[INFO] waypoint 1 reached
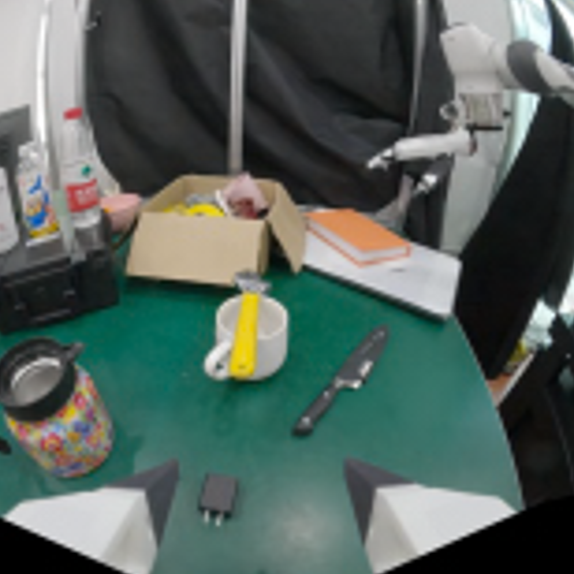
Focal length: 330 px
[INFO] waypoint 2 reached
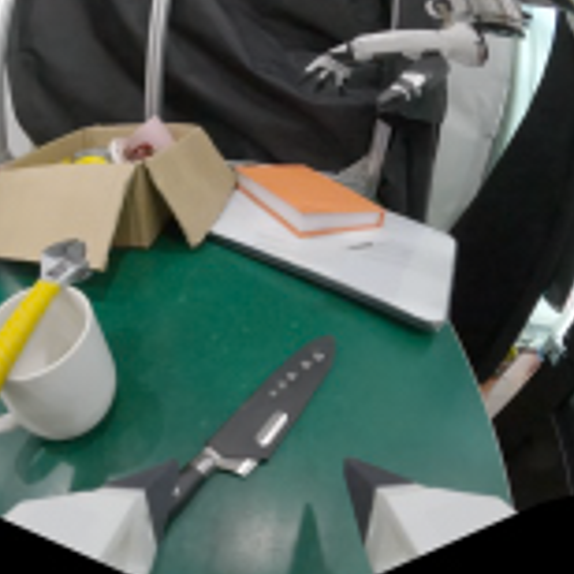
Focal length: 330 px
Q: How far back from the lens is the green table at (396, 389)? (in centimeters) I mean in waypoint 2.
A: 27.4
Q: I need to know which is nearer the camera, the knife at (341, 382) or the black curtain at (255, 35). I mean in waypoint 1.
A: knife
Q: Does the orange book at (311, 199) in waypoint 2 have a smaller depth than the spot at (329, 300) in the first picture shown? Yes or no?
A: yes
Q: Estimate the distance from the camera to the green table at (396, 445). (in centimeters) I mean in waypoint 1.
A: 34.8
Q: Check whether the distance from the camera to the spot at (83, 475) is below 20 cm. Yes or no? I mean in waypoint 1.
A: no
